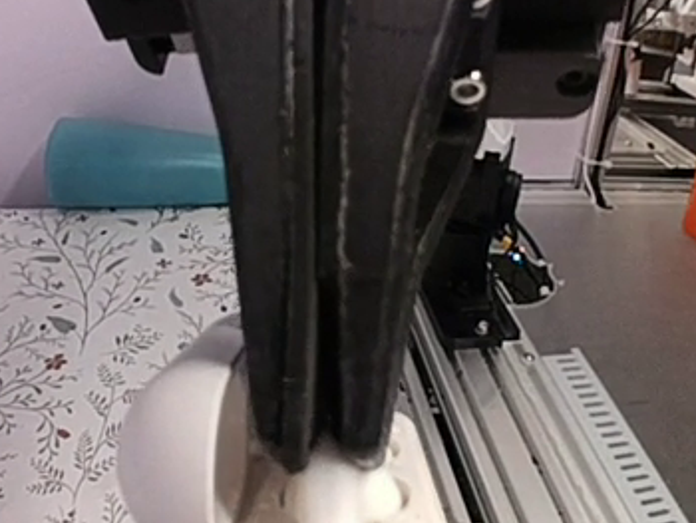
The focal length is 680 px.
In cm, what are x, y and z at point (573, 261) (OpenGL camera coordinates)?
(23.5, -0.2, -68.1)

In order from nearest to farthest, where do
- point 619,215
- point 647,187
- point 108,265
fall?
point 108,265 < point 619,215 < point 647,187

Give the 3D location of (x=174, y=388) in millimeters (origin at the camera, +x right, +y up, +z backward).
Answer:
(-18, -13, -68)

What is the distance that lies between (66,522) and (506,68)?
1.226 feet

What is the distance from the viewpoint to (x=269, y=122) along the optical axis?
0.233ft

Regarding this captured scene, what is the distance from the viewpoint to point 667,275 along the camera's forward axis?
0.667 metres

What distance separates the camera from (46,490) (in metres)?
0.387

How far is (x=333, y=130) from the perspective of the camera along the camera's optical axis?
7.1 cm

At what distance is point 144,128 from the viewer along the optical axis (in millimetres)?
695

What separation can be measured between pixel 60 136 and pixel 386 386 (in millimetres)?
677

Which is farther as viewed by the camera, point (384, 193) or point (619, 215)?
point (619, 215)

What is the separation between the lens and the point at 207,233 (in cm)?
68.0

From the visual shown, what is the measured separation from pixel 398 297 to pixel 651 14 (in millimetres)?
790

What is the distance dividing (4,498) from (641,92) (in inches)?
50.52

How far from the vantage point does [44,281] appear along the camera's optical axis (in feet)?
1.910

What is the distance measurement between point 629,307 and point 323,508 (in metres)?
0.607

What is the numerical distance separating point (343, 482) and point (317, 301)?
1.9 cm

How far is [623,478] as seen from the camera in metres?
0.427

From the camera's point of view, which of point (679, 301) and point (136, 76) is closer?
point (679, 301)

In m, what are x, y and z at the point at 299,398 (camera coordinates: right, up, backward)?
(-0.005, -0.014, -0.069)

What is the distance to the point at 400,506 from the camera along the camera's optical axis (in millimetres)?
73

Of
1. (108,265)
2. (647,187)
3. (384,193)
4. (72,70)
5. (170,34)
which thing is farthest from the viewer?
(647,187)

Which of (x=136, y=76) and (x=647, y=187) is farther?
(x=647, y=187)
